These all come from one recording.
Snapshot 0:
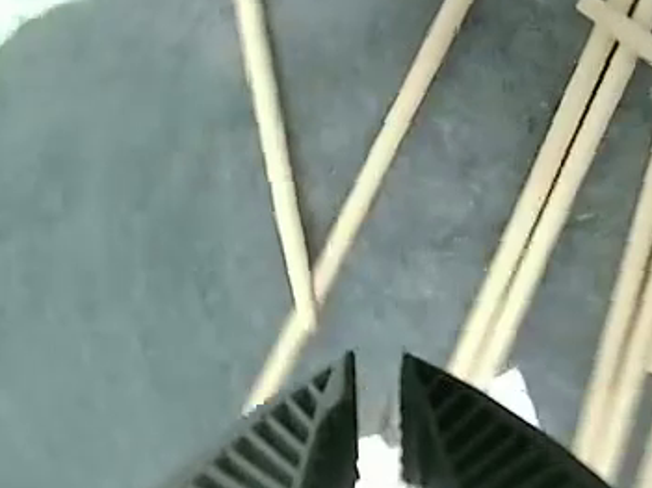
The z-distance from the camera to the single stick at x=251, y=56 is 182mm.
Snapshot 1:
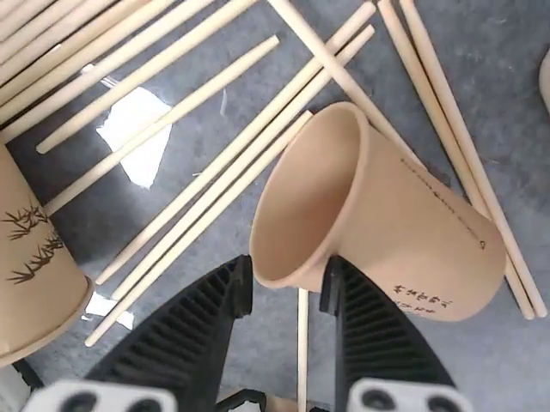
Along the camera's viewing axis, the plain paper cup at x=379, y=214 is 137mm out.
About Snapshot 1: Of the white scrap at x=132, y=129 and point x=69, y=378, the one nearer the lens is the white scrap at x=132, y=129.
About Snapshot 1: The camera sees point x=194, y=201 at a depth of 198mm.
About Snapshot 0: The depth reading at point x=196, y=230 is 199mm.
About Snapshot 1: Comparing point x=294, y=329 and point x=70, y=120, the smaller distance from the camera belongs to point x=70, y=120.
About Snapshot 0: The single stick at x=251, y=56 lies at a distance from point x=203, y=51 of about 10mm.
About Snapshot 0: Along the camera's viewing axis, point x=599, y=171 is 179mm out.
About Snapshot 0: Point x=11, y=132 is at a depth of 196mm.
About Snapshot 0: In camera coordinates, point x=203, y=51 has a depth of 183mm.
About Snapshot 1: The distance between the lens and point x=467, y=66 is 166mm.
